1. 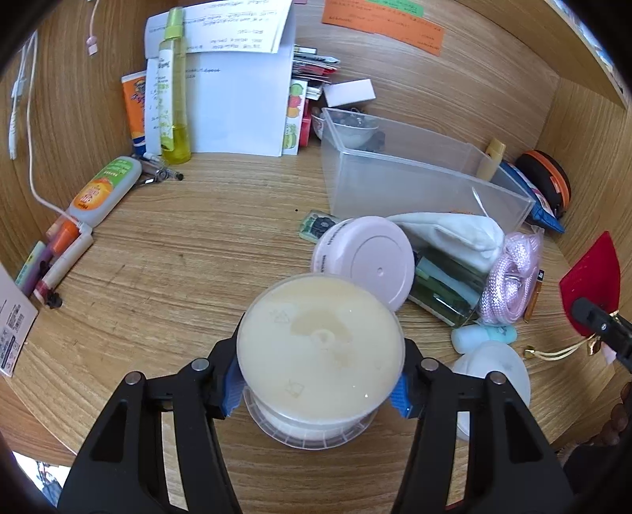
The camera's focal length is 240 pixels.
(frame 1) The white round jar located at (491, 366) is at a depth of 4.1 inches.
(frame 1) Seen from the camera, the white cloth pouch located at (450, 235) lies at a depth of 5.4 inches.
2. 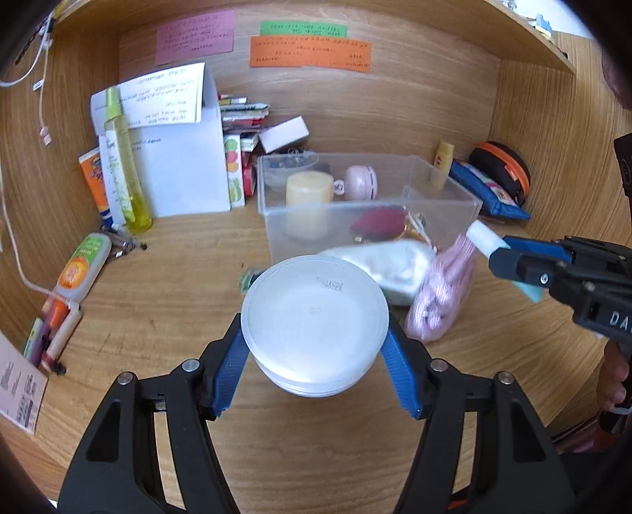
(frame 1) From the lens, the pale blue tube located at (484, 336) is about 5.4 inches away.
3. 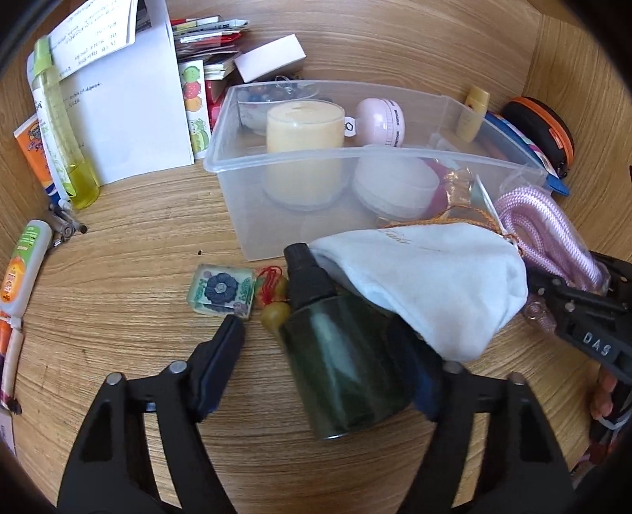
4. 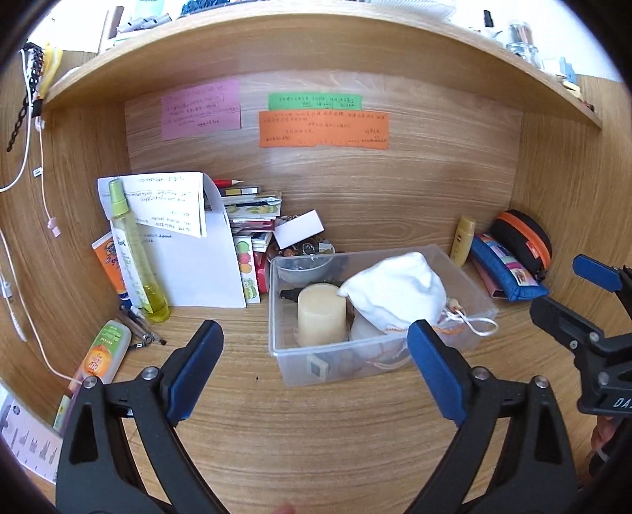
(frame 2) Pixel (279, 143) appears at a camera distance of 13.2 inches.
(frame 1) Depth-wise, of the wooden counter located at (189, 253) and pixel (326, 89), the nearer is the wooden counter located at (189, 253).
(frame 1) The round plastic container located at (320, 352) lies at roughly 2.7 inches from the camera.
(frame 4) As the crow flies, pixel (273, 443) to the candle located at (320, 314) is 5.7 inches.
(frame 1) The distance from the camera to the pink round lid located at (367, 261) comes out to 4.9 inches.
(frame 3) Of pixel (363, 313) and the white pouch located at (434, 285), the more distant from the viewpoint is pixel (363, 313).
